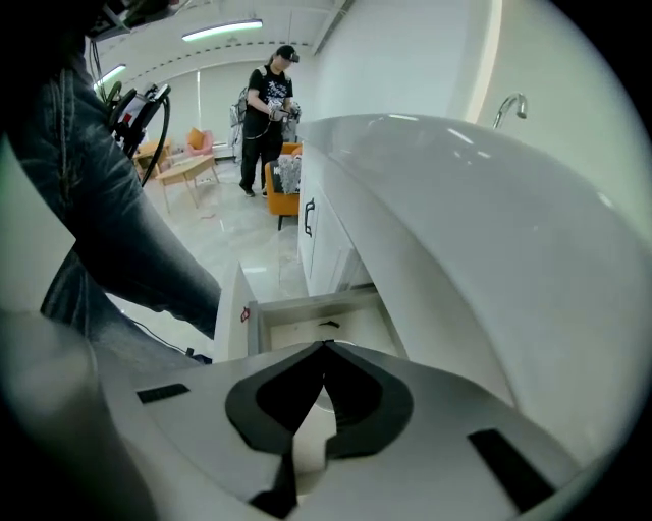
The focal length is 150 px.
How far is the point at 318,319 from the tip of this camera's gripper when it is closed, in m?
0.17

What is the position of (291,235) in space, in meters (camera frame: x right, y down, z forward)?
(-0.283, -0.258, 1.242)

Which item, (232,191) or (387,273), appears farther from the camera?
(232,191)

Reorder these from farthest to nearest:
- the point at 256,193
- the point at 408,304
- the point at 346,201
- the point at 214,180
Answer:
1. the point at 214,180
2. the point at 256,193
3. the point at 346,201
4. the point at 408,304

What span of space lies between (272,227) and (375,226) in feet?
4.25

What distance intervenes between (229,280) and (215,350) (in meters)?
0.08

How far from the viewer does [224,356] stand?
4.07 inches

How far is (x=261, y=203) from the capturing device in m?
1.57

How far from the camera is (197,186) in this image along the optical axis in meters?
1.84

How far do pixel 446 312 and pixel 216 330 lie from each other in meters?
0.18

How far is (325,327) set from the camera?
0.26 m

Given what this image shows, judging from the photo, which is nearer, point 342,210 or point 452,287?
point 452,287

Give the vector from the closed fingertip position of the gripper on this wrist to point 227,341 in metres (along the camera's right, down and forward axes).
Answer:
(-0.079, 0.013, 0.006)

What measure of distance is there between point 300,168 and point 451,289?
3.682ft

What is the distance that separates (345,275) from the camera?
0.26 metres

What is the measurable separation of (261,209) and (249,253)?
66.6 centimetres

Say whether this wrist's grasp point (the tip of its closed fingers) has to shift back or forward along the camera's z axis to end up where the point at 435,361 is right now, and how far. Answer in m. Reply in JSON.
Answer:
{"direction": "back", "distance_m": 0.024}

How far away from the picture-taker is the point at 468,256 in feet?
0.20

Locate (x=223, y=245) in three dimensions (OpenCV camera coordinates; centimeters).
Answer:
(-82.1, -16.6, 108.7)

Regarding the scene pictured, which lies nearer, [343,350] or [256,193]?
[343,350]

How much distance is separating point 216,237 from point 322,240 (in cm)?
121.6

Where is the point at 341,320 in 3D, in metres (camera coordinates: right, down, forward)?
(0.030, 0.099, 0.271)

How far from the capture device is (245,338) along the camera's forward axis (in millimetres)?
155

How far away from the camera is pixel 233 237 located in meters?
1.16

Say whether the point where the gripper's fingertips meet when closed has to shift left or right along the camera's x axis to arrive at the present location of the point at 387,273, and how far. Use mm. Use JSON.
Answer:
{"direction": "right", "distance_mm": 66}

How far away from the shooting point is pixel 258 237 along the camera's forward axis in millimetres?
1190

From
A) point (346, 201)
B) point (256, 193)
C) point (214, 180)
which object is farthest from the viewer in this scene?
point (214, 180)
